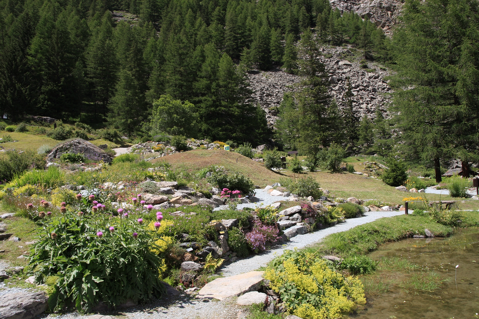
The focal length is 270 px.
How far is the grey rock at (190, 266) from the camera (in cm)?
493.0
